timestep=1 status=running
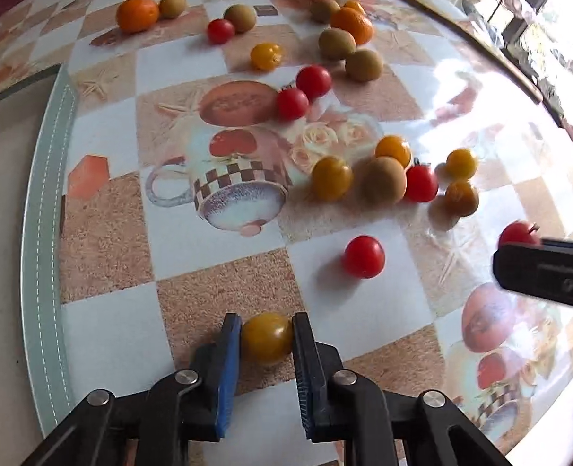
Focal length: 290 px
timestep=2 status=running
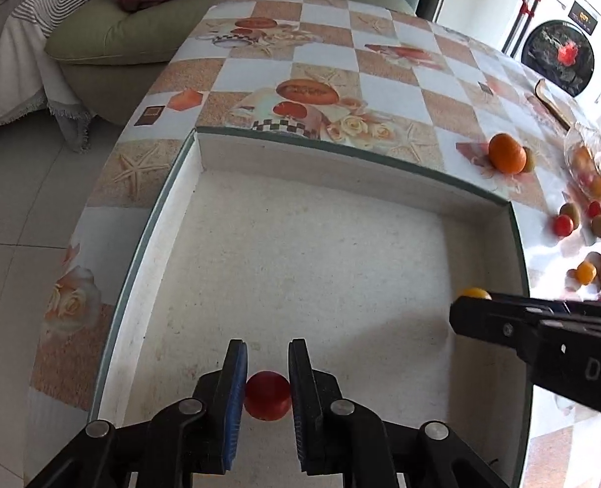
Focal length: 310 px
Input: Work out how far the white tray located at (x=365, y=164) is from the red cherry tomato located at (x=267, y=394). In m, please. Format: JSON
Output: {"answer_m": 0.134}
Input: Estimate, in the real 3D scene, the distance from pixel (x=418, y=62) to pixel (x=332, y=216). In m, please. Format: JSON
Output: {"answer_m": 0.271}
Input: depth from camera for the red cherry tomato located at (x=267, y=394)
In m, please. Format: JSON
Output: {"answer_m": 0.103}
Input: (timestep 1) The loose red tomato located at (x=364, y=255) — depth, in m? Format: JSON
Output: {"answer_m": 0.129}
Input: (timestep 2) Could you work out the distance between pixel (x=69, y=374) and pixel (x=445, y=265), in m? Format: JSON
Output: {"answer_m": 0.233}
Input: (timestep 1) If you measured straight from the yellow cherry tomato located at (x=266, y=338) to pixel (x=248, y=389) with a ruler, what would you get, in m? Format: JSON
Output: {"answer_m": 0.032}
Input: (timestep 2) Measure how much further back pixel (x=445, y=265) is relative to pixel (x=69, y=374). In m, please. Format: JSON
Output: {"answer_m": 0.055}
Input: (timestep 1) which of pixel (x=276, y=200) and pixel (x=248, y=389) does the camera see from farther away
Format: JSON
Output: {"answer": "pixel (x=276, y=200)"}
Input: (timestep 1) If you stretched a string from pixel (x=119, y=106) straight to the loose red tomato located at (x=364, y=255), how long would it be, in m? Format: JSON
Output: {"answer_m": 0.177}
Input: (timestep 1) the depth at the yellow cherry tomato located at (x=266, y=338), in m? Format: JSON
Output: {"answer_m": 0.108}
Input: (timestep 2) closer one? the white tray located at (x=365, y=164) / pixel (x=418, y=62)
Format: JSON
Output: {"answer": "white tray located at (x=365, y=164)"}
